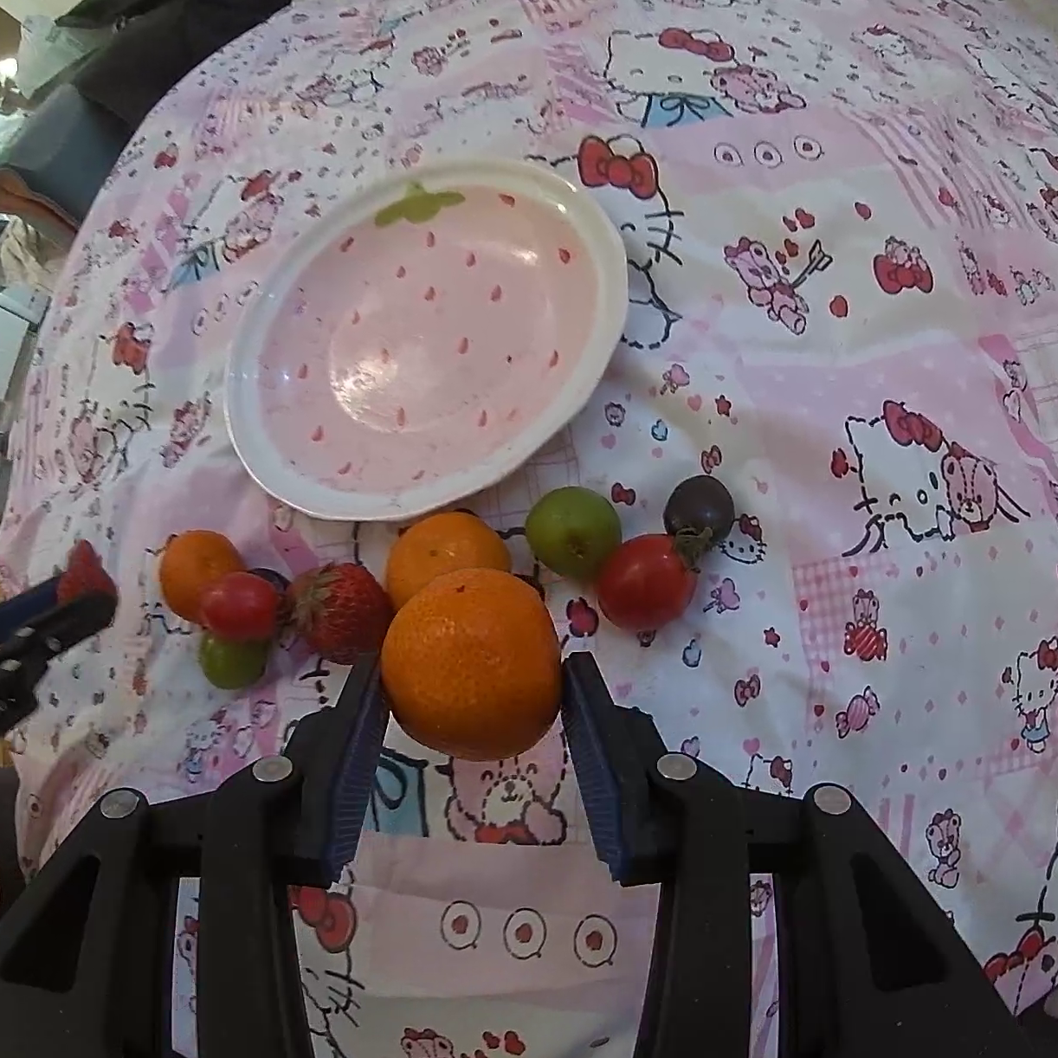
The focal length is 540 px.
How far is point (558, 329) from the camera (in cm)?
21.3
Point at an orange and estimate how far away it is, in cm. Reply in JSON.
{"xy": [467, 662], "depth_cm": 10.1}
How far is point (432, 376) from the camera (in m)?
0.23
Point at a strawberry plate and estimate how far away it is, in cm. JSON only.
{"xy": [604, 241], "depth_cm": 19.4}
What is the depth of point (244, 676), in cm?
20.6
